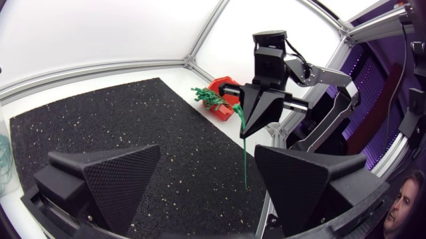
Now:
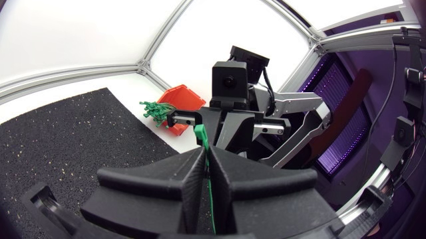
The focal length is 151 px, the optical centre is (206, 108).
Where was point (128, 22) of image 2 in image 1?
[174, 21]
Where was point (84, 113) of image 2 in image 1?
[141, 96]
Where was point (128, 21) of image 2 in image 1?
[174, 20]
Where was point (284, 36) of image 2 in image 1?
[316, 29]
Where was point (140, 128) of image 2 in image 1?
[191, 111]
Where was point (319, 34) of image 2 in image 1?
[347, 26]
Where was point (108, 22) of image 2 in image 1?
[157, 21]
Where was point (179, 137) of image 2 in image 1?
[225, 122]
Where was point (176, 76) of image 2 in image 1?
[221, 70]
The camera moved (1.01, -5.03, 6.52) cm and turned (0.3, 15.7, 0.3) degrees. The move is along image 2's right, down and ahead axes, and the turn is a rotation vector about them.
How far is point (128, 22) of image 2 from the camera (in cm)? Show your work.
Match in image 1: (174, 21)
Lens distortion: too large to triangulate
Depth: about 49.6 cm
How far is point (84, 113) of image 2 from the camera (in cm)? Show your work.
Match in image 1: (141, 96)
Lens distortion: too large to triangulate
Depth: about 32.1 cm
